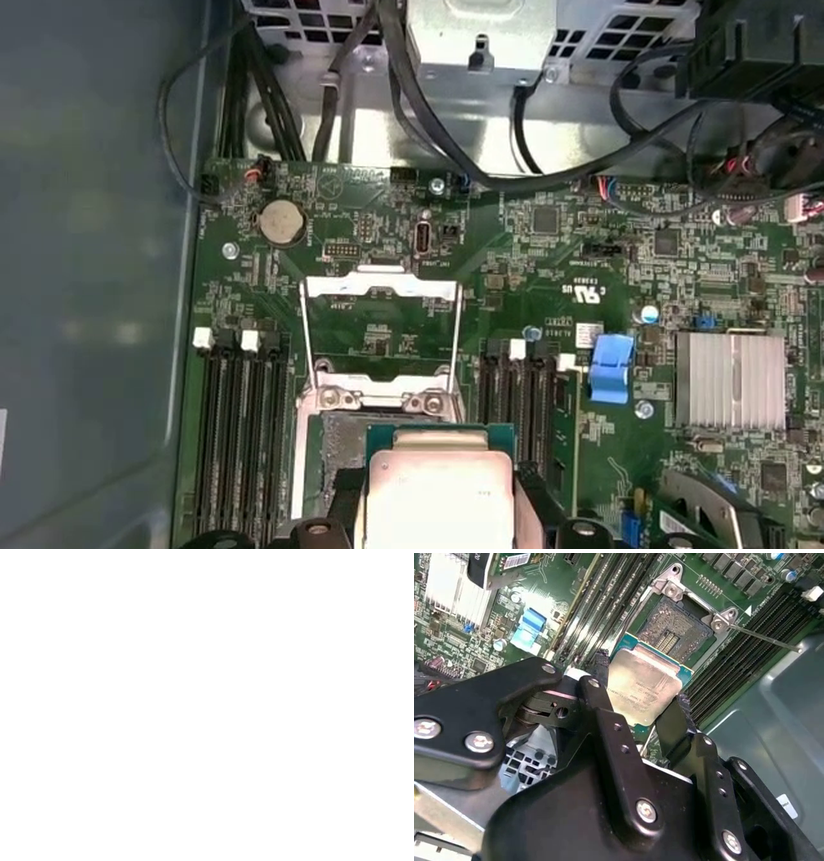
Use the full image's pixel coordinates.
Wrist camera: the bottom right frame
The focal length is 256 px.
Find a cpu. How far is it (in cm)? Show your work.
Pixel: (650, 678)
Opposite edges: (608, 666), (669, 702)
Apparent span = sqrt((669 - 608)^2 + (702 - 666)^2) = 71 px
Actual span ≈ 4.2 cm
Depth = focal length * actual span / apparent span = 256 * 4.2 / 71 = 15.1 cm
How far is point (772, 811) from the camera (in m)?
0.09
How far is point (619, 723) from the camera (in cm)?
8.8
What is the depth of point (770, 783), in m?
0.17
